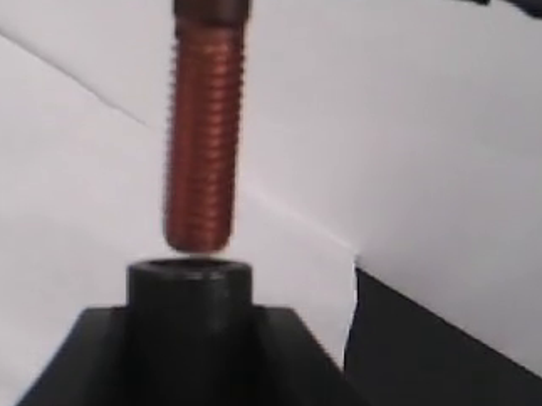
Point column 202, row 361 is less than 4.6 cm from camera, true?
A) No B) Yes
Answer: A
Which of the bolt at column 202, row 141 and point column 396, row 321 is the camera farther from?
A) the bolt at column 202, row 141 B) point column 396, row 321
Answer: B
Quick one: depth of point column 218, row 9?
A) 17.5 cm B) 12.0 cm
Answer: B
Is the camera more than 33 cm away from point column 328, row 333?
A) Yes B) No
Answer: A
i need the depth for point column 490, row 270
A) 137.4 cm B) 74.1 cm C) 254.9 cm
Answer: B
